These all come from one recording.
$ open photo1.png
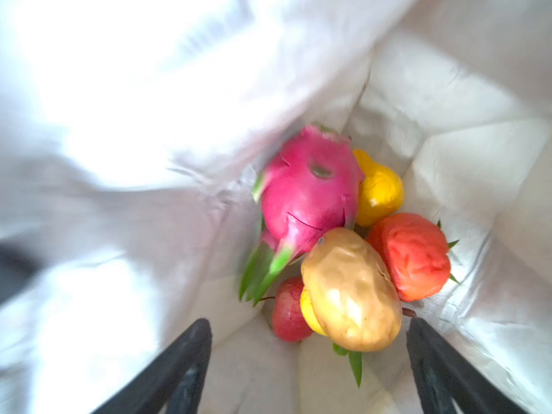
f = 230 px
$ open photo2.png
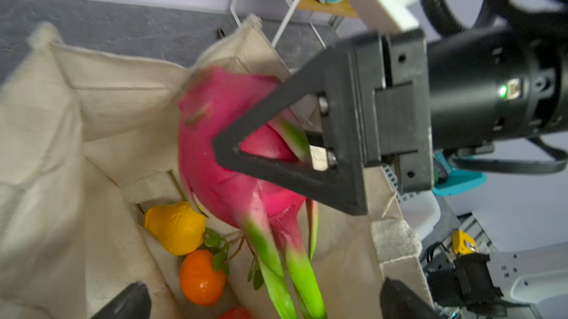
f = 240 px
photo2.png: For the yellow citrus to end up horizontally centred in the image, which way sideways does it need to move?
right
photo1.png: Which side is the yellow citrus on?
right
